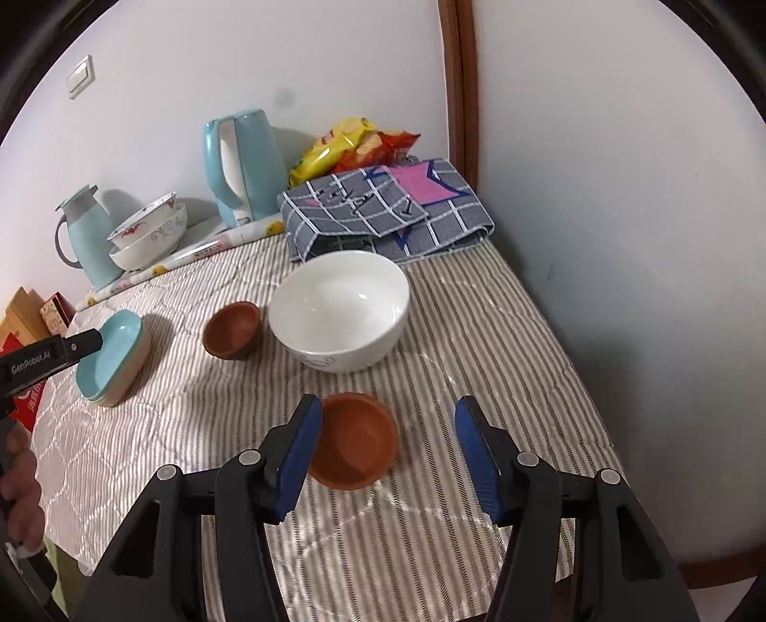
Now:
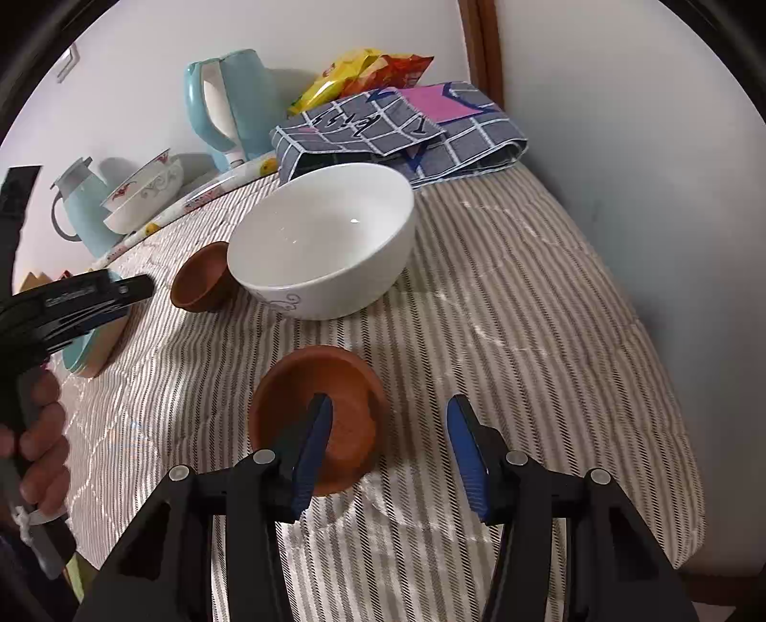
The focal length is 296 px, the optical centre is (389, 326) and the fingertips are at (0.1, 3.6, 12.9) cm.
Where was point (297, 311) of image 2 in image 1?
[327, 368]
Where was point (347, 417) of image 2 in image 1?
[366, 440]
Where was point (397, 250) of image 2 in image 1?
[399, 327]
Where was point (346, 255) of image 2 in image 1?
[363, 329]
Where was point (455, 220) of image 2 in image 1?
[433, 294]
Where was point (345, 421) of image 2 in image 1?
[364, 443]
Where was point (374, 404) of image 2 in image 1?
[385, 432]
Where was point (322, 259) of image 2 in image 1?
[345, 331]
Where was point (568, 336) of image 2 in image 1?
[515, 382]
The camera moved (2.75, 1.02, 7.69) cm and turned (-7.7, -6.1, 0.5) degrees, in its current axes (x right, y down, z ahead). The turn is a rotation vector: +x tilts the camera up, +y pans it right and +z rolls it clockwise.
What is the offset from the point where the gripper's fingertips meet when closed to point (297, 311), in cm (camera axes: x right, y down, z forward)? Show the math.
Match in image 1: (327, 368)
Lens distortion: small
Without the rotation = (327, 368) rotated by (7.7, 6.1, -0.5) degrees = (360, 328)
Parallax in x = 360 - 297 = 63 px
Pixels from centre = 360 - 389 = -29 px
Depth = (focal length * move right - pixels from centre * move ahead) / parallax = (296 * 2.75 - (-29) * 7.69) / 63 = (814 - (-223.01)) / 63 = 1037.01 / 63 = 16.5 cm
Right of the camera: about -5.3 cm
Down from the camera: about -0.8 cm
Offset = (right, down, depth) - fingertips = (-5.3, -0.8, 16.5) - (0.1, 3.6, 12.9) = (-5.4, -4.4, 3.6) cm
Between the fingers? no
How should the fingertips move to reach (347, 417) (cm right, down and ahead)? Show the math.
Match in image 1: (366, 440)
Lens distortion: small
Without the rotation = (366, 440) rotated by (7.7, 6.1, -0.5) degrees = (399, 396)
Parallax in x = 399 - 347 = 52 px
Pixels from centre = 399 - 389 = 10 px
Depth = (focal length * move right - pixels from centre * move ahead) / parallax = (296 * 2.75 - 10 * 7.69) / 52 = (814 - 76.9) / 52 = 737.1 / 52 = 14.2 cm
Right of the camera: about -2.1 cm
Down from the camera: about 4.6 cm
Offset = (right, down, depth) - fingertips = (-2.1, 4.6, 14.2) - (0.1, 3.6, 12.9) = (-2.2, 1.0, 1.3) cm
Between the fingers? maybe
